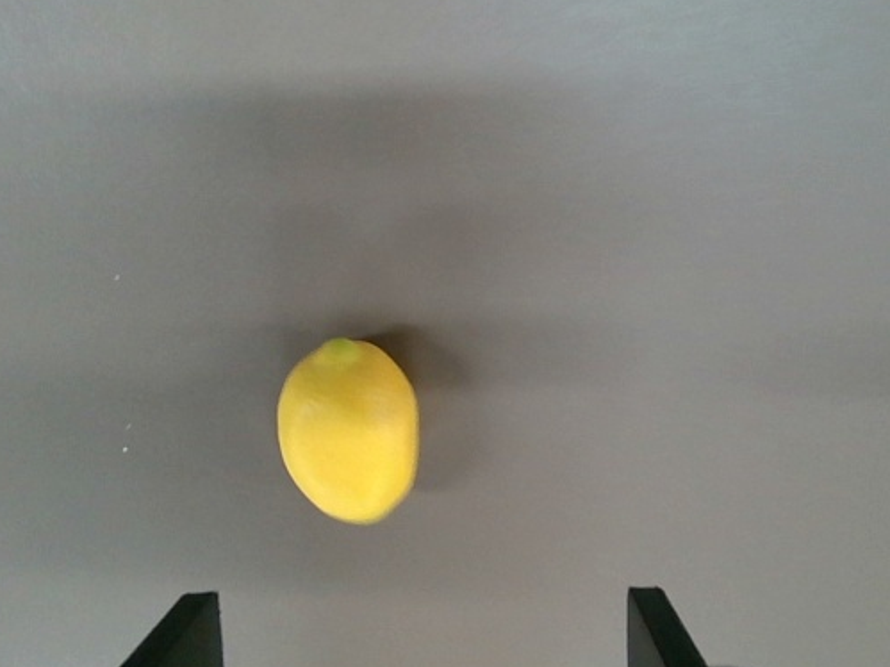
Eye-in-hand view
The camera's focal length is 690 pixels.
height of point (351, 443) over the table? 0.049 meters
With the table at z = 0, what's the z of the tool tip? 0.184 meters
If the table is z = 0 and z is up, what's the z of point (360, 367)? 0.032 meters
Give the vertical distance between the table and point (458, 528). 0.000 meters
